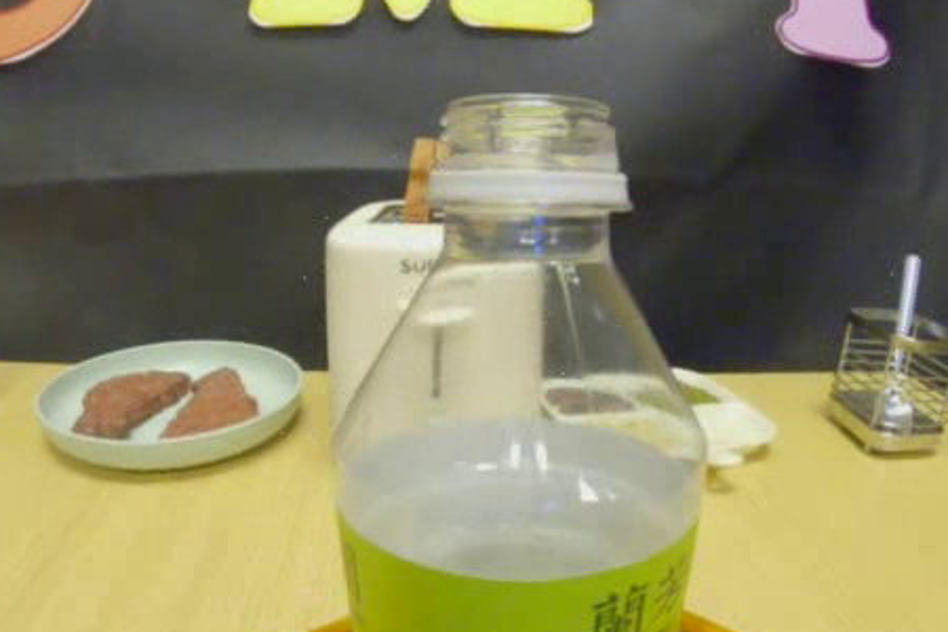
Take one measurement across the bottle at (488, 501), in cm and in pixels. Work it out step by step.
Physical span ≈ 5.6 cm
Opposite edges: (337, 511), (699, 488)
Apparent span = √((699 - 337)² + (511 - 488)²) = 363 px
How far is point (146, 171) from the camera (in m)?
0.544
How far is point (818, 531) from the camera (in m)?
0.344
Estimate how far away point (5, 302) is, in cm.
55.3
